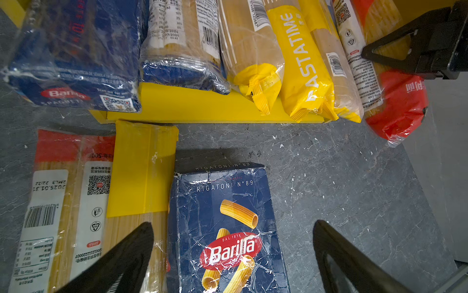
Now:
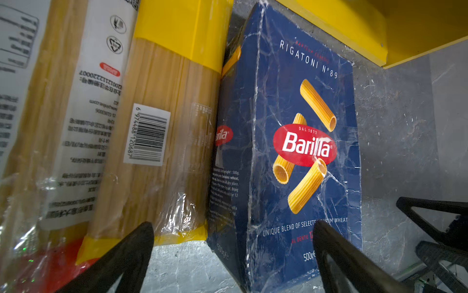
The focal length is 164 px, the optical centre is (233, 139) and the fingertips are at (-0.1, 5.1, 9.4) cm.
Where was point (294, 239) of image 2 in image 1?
out of view
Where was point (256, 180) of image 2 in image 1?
out of view
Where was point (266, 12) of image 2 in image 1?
[180, 180]
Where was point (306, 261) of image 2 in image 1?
out of view
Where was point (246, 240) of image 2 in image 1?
out of view
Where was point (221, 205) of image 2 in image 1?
out of view
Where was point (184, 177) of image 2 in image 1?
out of view
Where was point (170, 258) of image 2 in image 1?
out of view
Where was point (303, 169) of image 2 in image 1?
[231, 270]
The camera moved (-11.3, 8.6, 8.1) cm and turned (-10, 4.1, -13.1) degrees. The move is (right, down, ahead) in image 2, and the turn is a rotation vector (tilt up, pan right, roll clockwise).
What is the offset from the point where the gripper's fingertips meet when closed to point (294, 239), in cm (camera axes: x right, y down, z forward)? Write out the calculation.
Match in image 1: out of view, so can't triangulate
Depth by eye ≈ 13.0 cm
Right of the camera ≈ 4.8 cm
Down from the camera ≈ 7.4 cm
From the fingertips = (right, down, depth) − fingertips = (4.8, 7.4, 13.0) − (-0.1, 5.1, 9.4) = (4.9, 2.3, 3.6) cm
Would closing now pinch that exact spot? no
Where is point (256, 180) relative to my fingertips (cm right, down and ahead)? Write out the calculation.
Match in image 1: out of view, so can't triangulate
Depth by eye ≈ 11.6 cm
Right of the camera ≈ 1.6 cm
Down from the camera ≈ 2.7 cm
From the fingertips = (right, down, depth) − fingertips = (1.6, 2.7, 11.6) − (-0.1, 5.1, 9.4) = (1.7, -2.4, 2.2) cm
Would closing now pinch that exact spot? no
